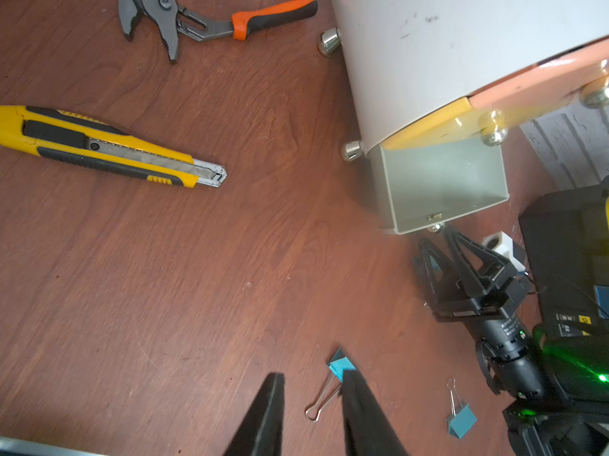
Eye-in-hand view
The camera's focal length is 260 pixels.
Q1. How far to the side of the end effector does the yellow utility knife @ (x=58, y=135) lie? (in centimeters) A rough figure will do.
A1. left: 19

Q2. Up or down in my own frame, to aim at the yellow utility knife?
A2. up

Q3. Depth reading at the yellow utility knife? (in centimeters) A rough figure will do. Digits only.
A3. 19

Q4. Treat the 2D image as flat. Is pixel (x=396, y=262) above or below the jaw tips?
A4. above

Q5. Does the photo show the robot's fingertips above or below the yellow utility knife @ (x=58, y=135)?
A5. below

